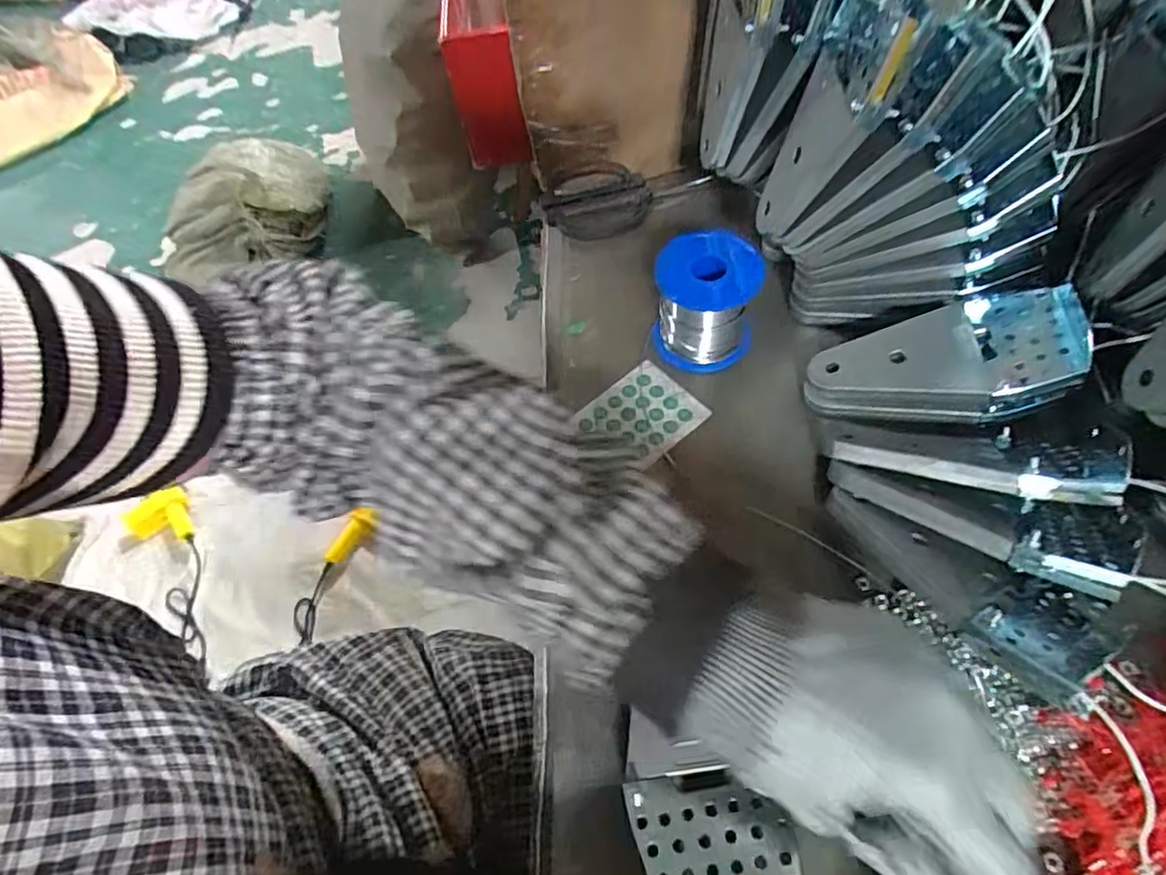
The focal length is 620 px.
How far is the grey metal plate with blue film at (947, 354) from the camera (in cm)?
35.7
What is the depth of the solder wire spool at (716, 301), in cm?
40.3
